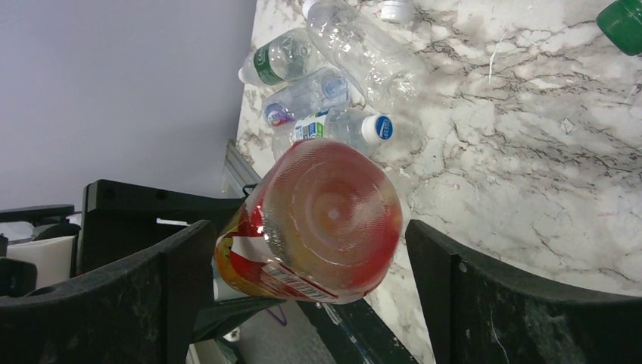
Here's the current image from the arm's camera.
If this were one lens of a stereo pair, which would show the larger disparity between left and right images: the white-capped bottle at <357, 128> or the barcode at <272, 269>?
the barcode
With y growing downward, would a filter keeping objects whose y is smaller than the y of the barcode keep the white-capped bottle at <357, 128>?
yes
